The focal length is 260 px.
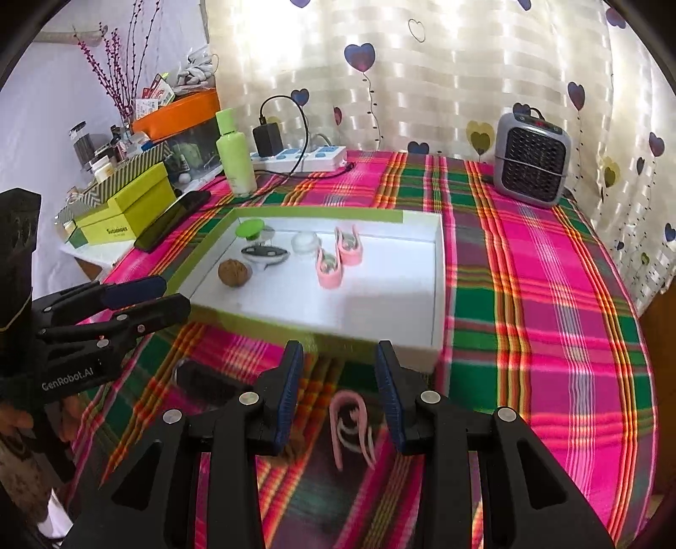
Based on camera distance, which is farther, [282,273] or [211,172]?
[211,172]

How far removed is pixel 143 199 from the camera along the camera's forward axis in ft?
1.25

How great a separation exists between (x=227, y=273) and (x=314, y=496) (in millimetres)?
200

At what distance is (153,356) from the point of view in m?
0.20

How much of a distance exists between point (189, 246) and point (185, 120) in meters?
0.36

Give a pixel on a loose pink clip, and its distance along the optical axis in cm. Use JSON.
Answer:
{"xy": [351, 427], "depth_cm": 13.5}

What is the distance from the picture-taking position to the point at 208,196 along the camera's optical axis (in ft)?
1.33

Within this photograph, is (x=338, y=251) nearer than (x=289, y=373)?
No

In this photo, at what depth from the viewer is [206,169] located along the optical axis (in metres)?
0.56

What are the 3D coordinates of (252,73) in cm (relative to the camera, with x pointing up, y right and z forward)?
(50.1, -19.9, 44.5)

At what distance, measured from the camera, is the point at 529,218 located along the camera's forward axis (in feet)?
0.91

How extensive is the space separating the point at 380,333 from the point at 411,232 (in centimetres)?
11.6

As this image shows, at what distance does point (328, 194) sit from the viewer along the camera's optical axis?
0.35 m

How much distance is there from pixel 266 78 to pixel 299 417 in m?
0.66

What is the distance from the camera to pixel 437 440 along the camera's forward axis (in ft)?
0.19

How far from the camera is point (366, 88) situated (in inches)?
16.08

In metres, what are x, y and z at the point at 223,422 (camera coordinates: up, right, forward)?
(-0.041, -0.033, 0.064)

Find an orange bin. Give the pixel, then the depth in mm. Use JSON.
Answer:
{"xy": [178, 112], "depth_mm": 403}

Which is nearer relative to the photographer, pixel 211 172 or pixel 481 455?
pixel 481 455
